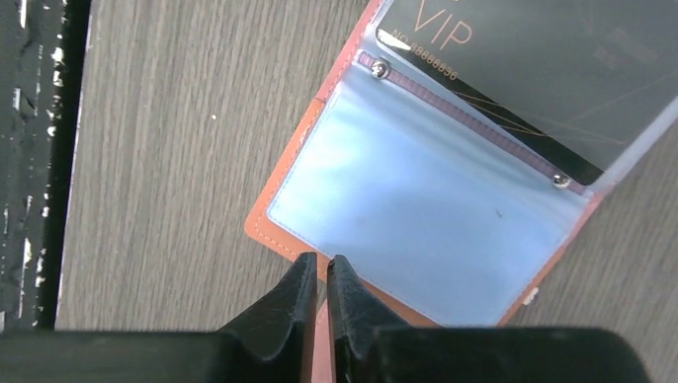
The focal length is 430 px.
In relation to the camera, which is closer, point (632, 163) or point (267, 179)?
point (632, 163)

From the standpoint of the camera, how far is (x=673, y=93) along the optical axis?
12.8 centimetres

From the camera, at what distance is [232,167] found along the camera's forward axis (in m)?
0.17

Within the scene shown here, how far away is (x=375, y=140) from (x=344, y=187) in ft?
0.07

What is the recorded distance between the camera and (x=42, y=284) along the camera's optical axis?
0.19m

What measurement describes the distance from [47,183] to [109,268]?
0.04m

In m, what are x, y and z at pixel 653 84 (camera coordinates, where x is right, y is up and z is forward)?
(0.092, 0.031, 0.128)

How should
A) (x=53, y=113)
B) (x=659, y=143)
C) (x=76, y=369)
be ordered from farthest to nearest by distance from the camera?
1. (x=53, y=113)
2. (x=659, y=143)
3. (x=76, y=369)

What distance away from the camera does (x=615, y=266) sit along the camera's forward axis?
0.15 meters

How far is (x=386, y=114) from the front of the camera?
148mm

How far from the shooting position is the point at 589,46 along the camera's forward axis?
0.422ft

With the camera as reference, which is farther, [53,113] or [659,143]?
[53,113]

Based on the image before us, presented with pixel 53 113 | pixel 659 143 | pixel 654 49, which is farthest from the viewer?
pixel 53 113

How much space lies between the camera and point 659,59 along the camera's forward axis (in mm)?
126

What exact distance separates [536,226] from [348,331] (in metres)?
0.10

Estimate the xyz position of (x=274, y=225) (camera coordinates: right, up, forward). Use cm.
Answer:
(-2.5, -1.3, 16.5)

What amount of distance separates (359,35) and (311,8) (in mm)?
20

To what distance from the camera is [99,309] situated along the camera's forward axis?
0.613ft

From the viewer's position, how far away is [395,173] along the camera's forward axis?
0.494ft

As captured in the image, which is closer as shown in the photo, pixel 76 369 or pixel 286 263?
pixel 76 369

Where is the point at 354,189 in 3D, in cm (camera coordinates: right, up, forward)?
(0.5, 0.1, 15.4)

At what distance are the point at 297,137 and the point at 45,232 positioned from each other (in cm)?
12.5

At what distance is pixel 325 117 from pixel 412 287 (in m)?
0.07
